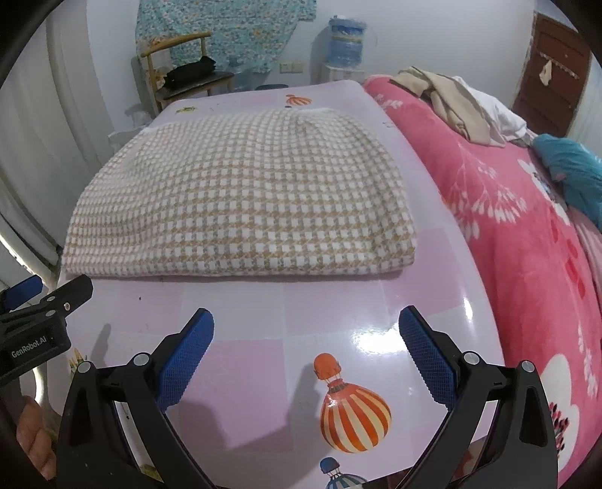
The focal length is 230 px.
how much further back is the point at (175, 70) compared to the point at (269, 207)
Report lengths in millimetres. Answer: 576mm
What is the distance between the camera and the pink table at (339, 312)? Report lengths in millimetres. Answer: 170mm
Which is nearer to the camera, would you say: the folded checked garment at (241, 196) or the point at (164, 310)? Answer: The point at (164, 310)
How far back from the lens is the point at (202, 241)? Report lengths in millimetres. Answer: 183mm
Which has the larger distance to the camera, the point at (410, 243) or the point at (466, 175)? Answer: The point at (466, 175)
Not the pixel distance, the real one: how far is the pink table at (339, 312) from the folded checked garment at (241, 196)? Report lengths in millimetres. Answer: 127mm
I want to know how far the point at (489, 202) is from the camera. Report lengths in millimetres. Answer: 244mm
